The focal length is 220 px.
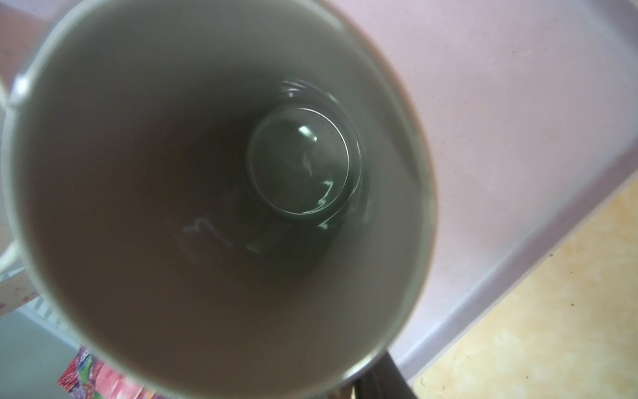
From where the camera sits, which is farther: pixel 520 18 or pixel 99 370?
pixel 99 370

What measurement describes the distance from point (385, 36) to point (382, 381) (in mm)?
152

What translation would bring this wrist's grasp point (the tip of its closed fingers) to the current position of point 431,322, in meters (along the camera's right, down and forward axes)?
(0.084, 0.044, 0.077)

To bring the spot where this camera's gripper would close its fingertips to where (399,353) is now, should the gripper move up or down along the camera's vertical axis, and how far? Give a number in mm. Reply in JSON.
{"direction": "down", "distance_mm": 72}

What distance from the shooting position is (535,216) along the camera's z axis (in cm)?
14.8

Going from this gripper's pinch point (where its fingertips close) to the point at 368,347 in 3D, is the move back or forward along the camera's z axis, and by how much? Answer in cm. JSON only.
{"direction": "back", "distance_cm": 4.7}

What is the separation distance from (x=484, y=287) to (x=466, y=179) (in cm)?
7.6

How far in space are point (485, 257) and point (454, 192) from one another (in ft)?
0.169

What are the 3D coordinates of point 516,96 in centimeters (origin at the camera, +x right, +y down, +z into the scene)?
(11.5, -5.3, 13.3)

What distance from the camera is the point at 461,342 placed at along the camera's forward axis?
6.94 inches

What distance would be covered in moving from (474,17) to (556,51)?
50 mm

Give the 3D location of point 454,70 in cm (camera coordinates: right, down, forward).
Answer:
(7.8, -6.7, 13.3)

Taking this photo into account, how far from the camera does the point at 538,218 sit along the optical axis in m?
0.148

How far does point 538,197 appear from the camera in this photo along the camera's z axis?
0.475ft

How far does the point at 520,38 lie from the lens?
12.7cm

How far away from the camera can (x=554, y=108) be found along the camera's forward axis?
0.436ft

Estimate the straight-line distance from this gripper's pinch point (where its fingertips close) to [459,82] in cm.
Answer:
14.4

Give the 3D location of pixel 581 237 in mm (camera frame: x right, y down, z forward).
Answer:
(175, 30, 151)

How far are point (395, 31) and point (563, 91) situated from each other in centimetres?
10.4

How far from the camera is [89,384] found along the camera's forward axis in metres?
0.165

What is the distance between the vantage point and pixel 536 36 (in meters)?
0.126

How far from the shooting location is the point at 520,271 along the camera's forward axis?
150 millimetres

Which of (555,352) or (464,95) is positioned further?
(555,352)

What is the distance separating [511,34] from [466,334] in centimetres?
19.4
